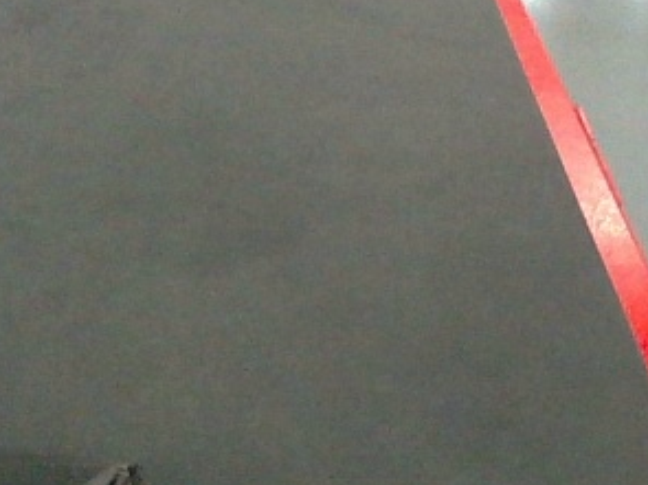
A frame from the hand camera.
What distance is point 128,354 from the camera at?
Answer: 43.4 cm.
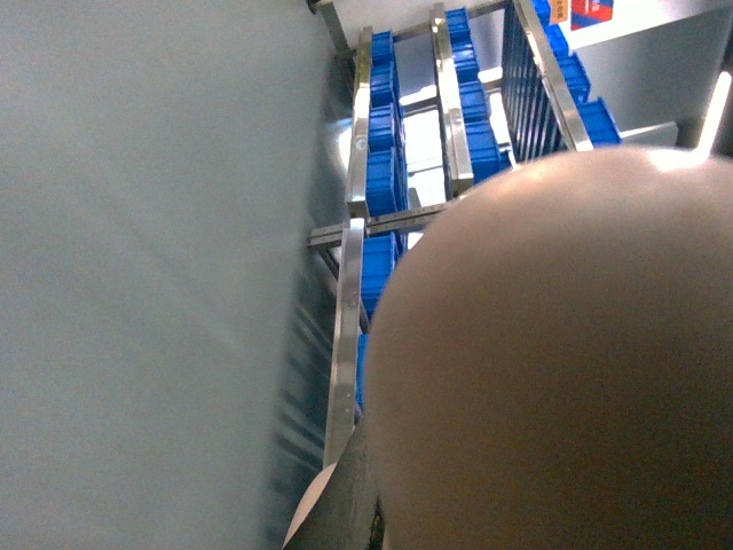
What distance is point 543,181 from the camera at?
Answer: 7.0 cm.
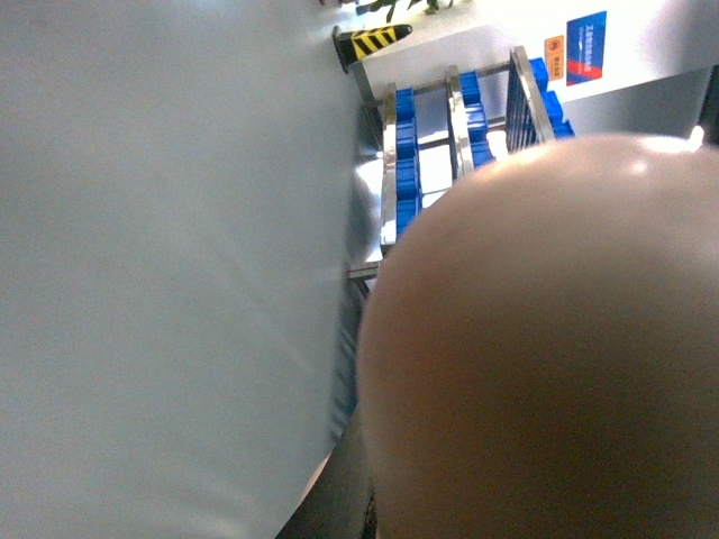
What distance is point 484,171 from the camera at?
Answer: 8.3 cm.
